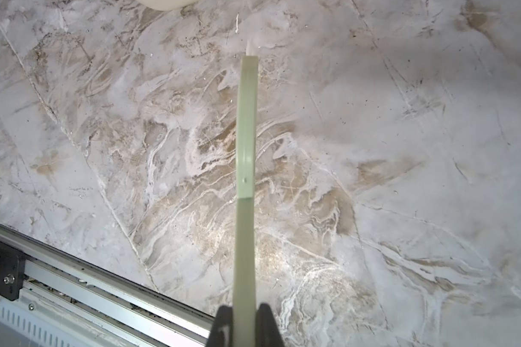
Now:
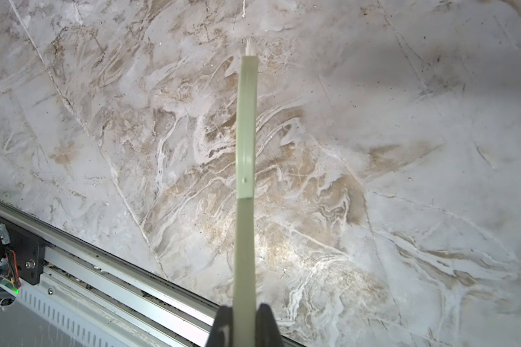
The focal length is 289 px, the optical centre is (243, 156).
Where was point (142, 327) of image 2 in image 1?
[131, 340]
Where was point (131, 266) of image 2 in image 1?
[120, 279]
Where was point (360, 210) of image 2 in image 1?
[350, 221]
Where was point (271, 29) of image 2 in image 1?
[264, 46]
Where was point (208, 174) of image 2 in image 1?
[200, 186]
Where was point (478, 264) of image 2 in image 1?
[456, 271]
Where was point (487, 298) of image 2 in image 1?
[465, 301]
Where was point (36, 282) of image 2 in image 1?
[16, 297]
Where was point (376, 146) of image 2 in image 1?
[364, 161]
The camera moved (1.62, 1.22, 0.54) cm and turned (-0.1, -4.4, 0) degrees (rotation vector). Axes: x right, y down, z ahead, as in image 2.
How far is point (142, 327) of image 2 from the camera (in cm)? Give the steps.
Same point in image 1: (131, 340)
Lens distortion: small, but non-square pixels can throw off triangulation
Estimated depth ≈ 37.7 cm
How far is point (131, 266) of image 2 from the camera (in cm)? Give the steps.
Same point in image 1: (120, 279)
Lens distortion: small, but non-square pixels can throw off triangulation
Estimated depth ≈ 38.6 cm
